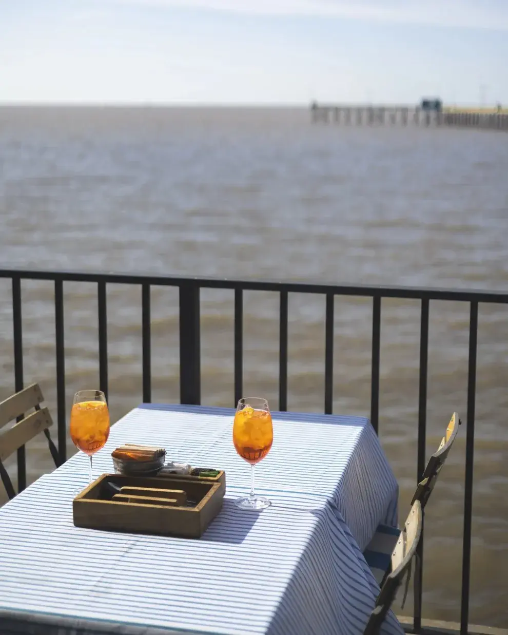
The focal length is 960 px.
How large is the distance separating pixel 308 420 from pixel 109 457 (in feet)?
1.87

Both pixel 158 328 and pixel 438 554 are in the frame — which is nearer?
pixel 438 554

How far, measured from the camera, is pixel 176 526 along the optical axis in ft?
5.60

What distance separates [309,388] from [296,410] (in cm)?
68

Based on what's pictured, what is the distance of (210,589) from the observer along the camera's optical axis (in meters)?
1.54

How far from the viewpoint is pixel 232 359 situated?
9117 mm

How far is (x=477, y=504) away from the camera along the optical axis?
5.66 metres

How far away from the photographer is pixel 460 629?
9.57 feet

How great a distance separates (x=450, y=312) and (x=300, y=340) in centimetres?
211

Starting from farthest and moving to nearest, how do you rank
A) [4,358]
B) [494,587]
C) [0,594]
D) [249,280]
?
[4,358], [494,587], [249,280], [0,594]

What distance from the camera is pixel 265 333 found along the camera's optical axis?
10023mm

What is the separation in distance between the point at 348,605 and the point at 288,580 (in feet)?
0.84

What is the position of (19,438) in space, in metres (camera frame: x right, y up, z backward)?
(-0.64, -0.33, -2.59)

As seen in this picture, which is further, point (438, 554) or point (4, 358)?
point (4, 358)

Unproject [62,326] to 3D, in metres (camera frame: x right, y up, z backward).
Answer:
(-0.63, -0.03, -3.15)

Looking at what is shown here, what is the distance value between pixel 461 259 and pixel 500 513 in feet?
33.2

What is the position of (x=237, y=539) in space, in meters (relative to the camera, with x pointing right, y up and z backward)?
(-0.03, -0.40, -1.71)

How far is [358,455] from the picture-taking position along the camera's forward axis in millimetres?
2238

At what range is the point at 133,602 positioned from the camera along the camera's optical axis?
1.50 meters

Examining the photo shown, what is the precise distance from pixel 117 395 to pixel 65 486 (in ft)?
19.7

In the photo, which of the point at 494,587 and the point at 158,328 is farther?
the point at 158,328

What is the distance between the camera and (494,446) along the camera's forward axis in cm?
663

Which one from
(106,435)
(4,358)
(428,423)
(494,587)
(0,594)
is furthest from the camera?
(4,358)
